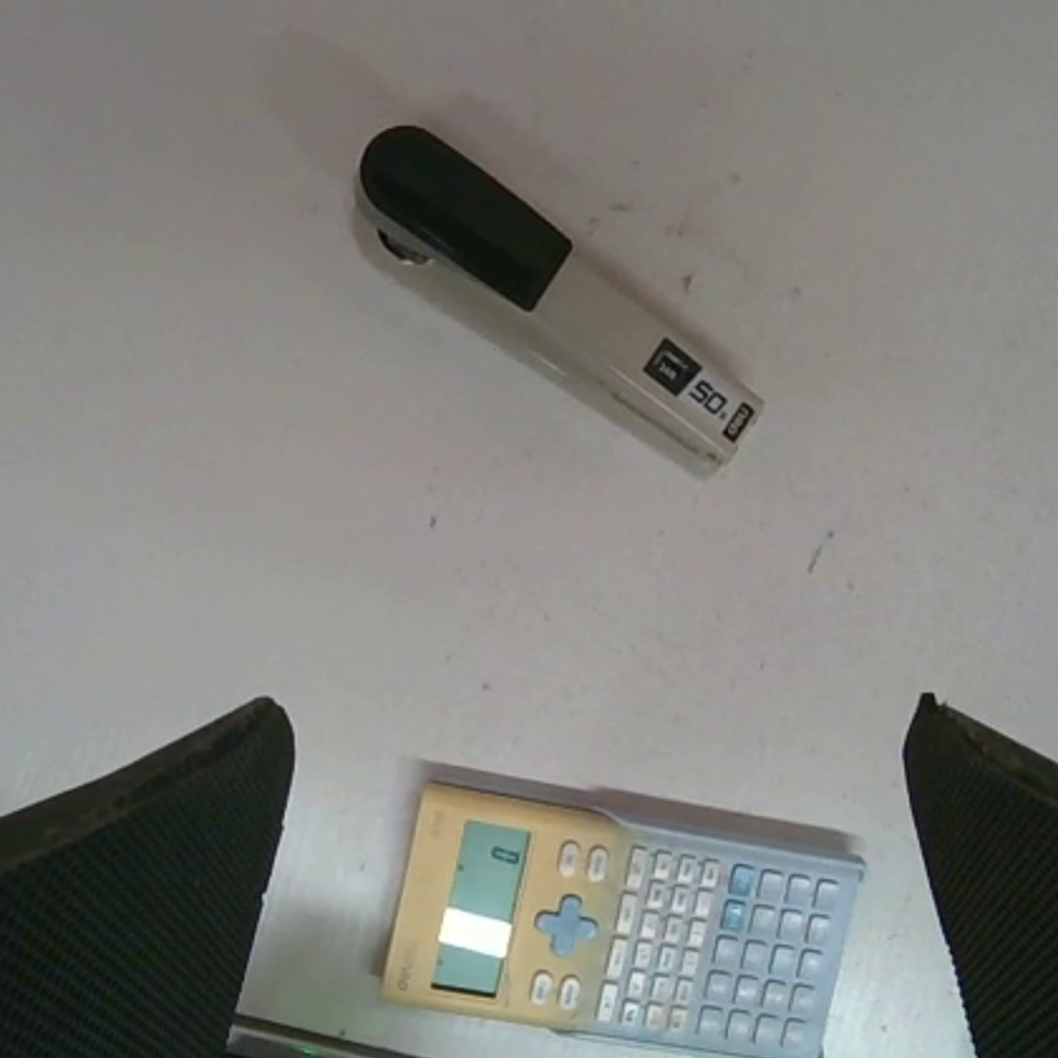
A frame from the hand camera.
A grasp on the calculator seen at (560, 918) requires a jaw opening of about 8 cm.
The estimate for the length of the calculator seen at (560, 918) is 16 cm.
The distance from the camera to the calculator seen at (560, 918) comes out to 34 cm.
